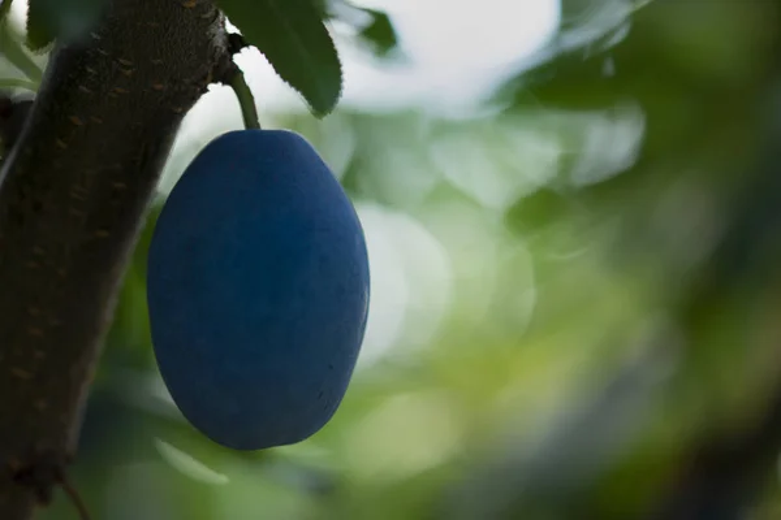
(1) What depth would a depth sensor at the camera report for point [641, 56]?
Solution: Approximately 34.4 cm.
(2) Estimate how far from the lens the blue plum is.
Solution: Approximately 23.7 cm.
(3) whats closer to the camera point [329, 394] or point [719, 12]
Solution: Point [329, 394].
(4) In the actual world, the blue plum near [257, 289] is how far from point [8, 432]?
Solution: Approximately 5.9 cm.
